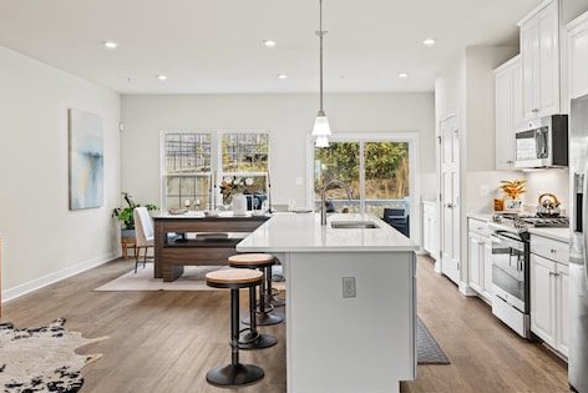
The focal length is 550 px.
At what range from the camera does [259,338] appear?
14.0ft

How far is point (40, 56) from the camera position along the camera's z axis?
20.6ft

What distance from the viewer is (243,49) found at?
19.6 ft

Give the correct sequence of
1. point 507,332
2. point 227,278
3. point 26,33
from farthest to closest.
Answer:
point 26,33, point 507,332, point 227,278

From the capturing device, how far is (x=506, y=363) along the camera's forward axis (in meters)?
3.71

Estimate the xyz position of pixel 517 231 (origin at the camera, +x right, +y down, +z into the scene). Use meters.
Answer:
(1.68, 0.26, 4.11)

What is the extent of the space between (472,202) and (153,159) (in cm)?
544

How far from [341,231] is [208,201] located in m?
5.67

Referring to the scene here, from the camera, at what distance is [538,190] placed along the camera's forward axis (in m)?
5.31

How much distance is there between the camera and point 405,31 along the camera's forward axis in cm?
525

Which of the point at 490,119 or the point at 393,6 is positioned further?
the point at 490,119

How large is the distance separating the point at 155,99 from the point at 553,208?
659 centimetres

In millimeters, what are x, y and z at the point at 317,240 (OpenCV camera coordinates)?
(138, 256, 3273)

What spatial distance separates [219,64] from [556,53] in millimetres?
3935

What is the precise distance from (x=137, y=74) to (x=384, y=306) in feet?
18.0

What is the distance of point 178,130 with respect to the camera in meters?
9.16

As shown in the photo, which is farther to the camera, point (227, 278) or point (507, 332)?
point (507, 332)

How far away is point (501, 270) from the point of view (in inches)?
181

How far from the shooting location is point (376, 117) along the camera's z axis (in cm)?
897

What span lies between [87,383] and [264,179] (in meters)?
5.86

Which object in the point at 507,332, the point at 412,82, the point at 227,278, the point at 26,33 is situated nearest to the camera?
the point at 227,278

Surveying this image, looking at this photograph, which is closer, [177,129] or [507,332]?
[507,332]

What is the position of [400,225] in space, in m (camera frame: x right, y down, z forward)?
(1.75, 0.47, 9.04)
